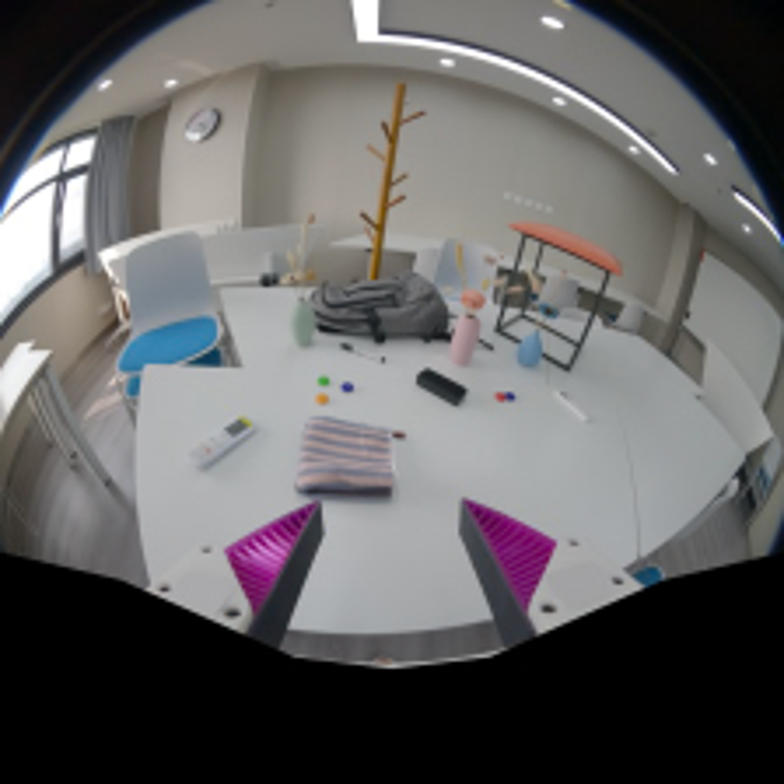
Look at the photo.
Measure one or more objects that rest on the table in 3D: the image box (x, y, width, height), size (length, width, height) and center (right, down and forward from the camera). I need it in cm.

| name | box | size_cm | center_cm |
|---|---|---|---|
| striped fabric pouch | [294, 416, 102, 81] | [17.5, 17.0, 3.8] | [-8.6, 12.0, 57.0] |
| white remote control | [189, 416, 67, 53] | [15.5, 5.2, 2.6] | [-33.9, 10.5, 54.5] |

